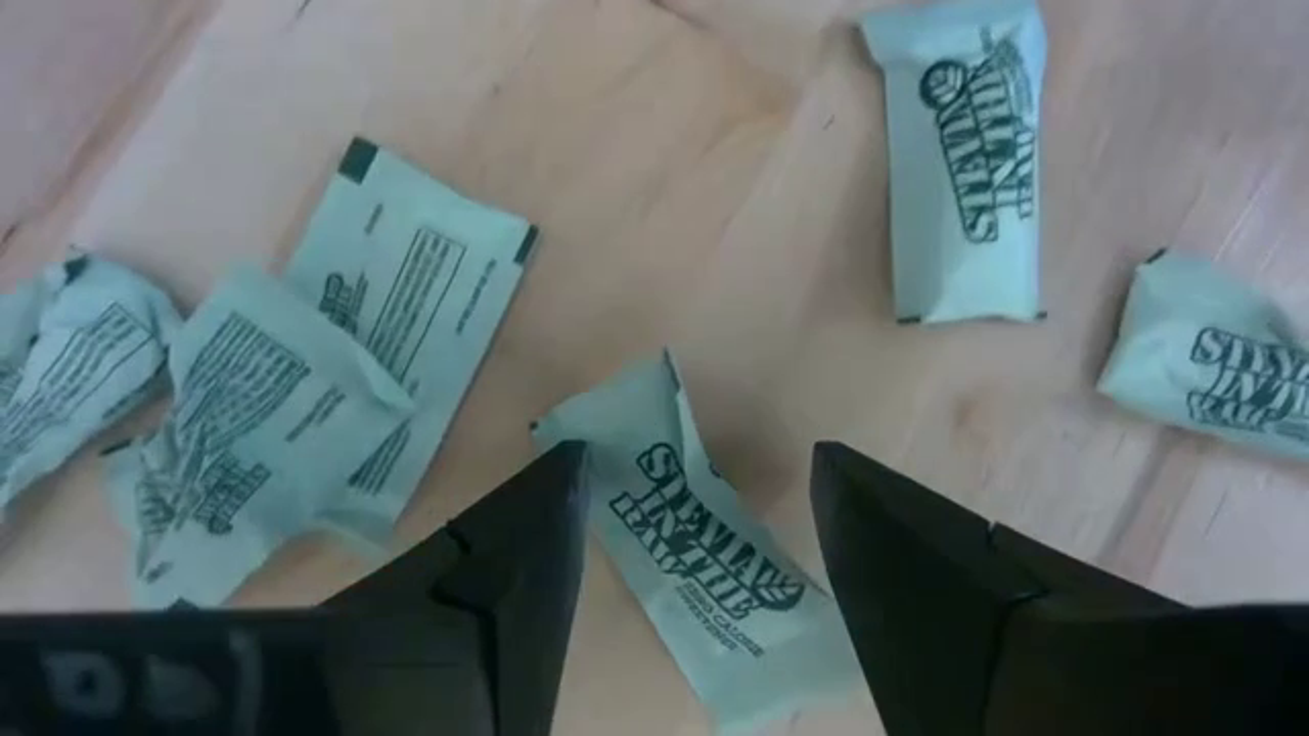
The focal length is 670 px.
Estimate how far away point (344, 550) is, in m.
0.105
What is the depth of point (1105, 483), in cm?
11.8
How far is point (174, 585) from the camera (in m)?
0.098
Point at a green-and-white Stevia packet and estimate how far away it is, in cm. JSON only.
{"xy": [88, 317], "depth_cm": 9.8}
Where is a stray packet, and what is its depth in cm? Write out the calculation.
Location: (956, 52)
Edges: (891, 162), (1038, 159)
Size in the image = √((1038 − 891)² + (162 − 159)²) = 147 px
True size ≈ 2.5 cm
Distance = focal length × true size / size in the image = 670 × 2.5 / 147 = 11.4 cm
